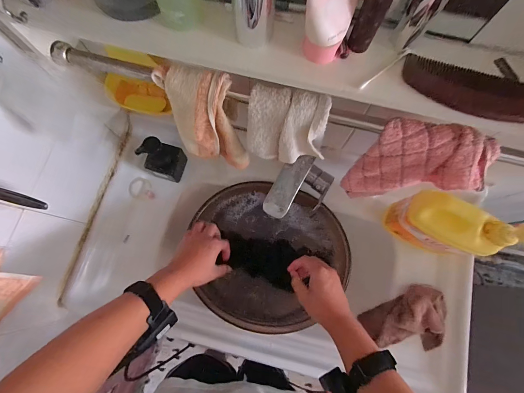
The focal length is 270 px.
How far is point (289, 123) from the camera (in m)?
0.36
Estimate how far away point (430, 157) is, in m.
0.39
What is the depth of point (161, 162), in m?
0.58
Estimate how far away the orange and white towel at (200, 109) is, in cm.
42.0
